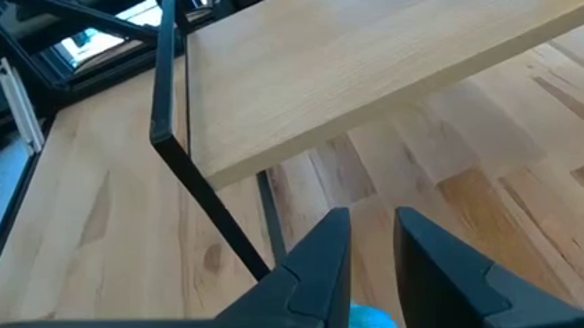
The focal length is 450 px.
Straight-line distance, the surface at (x=529, y=186) to the surface at (x=346, y=82): 7.1 in.
Between the surface at (x=408, y=181) and the surface at (x=346, y=82), the one lying at greater depth is the surface at (x=408, y=181).
The scene depth at the surface at (x=529, y=186) is 12.8 in.
